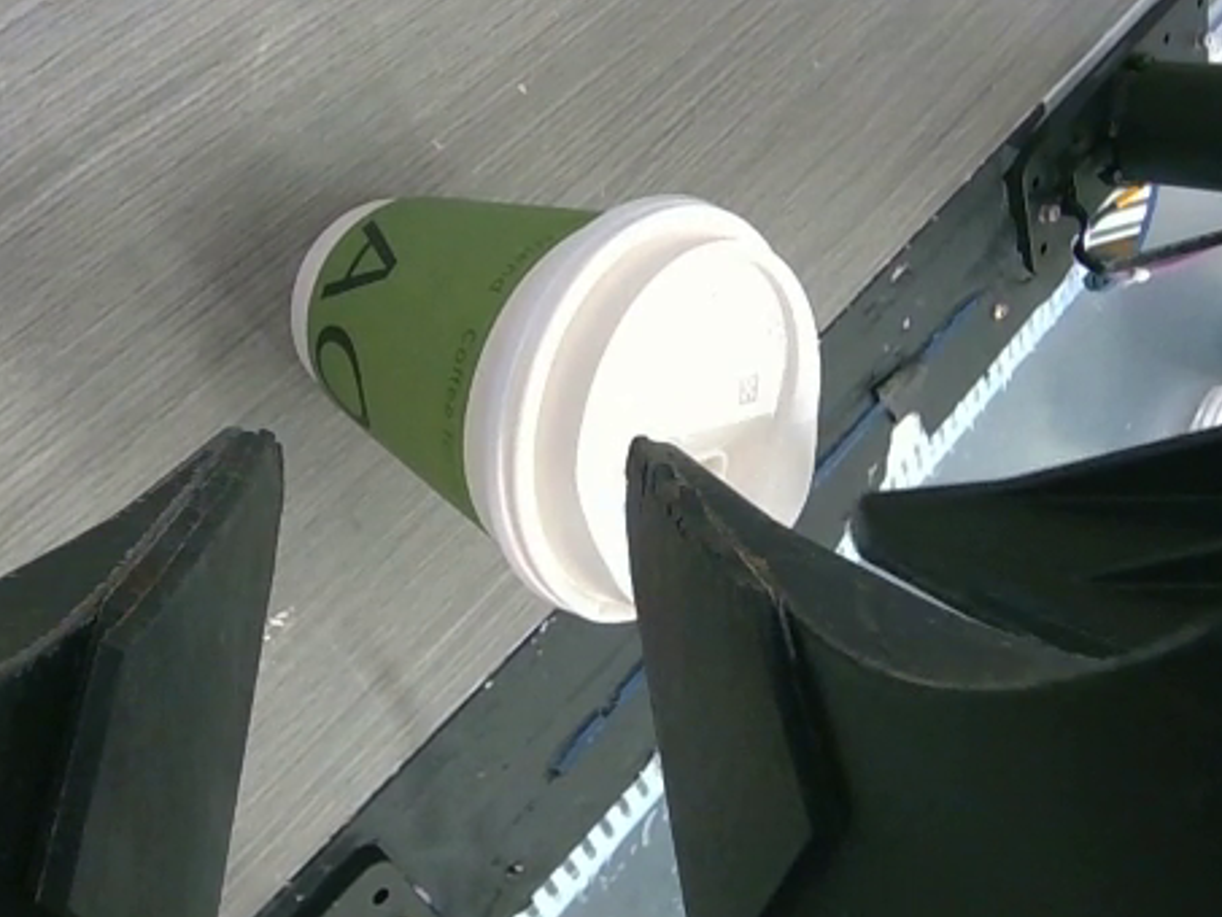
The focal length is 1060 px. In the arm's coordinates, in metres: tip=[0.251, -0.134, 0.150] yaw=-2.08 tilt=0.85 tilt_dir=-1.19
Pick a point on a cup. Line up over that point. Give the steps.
Cup: pixel (503, 341)
Going straight down, the gripper lands at: (118, 282)
Gap right in the image ≈ 0.038 m
Gap up in the image ≈ 0.002 m
Image right, in the arm's axes = (cos(yaw), sin(yaw)) = (cos(-2.08), sin(-2.08)) = (-0.487, -0.873)
Image up, in the arm's axes = (-sin(yaw), cos(yaw)) = (0.873, -0.487)
Move = gap right × image right + gap up × image up = 0.038 × (-0.487, -0.873) + 0.002 × (0.873, -0.487) = (-0.017, -0.034) m
Goal = tip + move = (0.251, -0.134) + (-0.017, -0.034) = (0.234, -0.168) m
Distance to move = √((-0.017)² + (-0.034)²) = 0.038 m
Lined up before the move (within 0.02 m)? 0.038 ≥ 0.02, so no
